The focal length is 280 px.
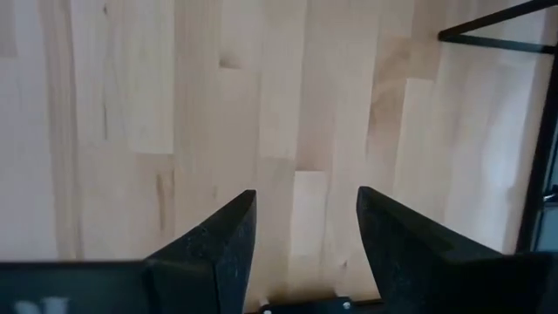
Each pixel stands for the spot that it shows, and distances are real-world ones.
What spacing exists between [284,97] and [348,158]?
11.3 cm

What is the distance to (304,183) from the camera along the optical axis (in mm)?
353

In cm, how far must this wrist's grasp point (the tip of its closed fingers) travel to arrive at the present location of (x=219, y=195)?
23.7

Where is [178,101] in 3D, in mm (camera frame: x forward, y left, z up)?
(304, 108, 59)

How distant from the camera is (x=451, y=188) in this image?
40.6cm

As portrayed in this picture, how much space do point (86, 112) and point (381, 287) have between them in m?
0.313

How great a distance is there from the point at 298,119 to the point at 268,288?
0.719ft

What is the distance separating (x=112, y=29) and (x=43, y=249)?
240 mm

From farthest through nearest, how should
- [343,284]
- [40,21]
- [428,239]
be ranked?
[343,284] → [40,21] → [428,239]

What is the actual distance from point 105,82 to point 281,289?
0.318 m

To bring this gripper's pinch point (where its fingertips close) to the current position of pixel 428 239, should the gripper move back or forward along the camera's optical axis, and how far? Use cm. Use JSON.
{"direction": "back", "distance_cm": 4.3}

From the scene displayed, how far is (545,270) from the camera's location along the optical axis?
39 mm

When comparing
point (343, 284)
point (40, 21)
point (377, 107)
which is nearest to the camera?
point (40, 21)

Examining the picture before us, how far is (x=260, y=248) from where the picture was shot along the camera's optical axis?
35.3 centimetres

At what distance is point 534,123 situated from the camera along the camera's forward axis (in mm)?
421

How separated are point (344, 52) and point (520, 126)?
0.301 metres

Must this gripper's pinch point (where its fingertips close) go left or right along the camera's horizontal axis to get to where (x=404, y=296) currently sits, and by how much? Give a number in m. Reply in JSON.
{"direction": "right", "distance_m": 0.023}

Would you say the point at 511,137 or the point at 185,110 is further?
the point at 511,137

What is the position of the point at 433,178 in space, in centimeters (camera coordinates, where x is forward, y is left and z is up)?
(39.6, -21.9, -3.1)

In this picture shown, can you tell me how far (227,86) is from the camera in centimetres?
31.3

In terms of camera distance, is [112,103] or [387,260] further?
[112,103]

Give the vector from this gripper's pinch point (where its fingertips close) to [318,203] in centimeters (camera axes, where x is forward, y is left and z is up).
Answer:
(25.2, -4.1, -4.2)

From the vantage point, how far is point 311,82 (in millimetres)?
334

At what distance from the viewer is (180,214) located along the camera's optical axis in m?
0.323

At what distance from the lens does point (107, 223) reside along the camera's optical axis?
307 millimetres

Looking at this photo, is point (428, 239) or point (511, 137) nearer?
point (428, 239)

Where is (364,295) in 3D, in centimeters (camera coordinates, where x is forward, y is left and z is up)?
(40.1, -12.2, -19.8)
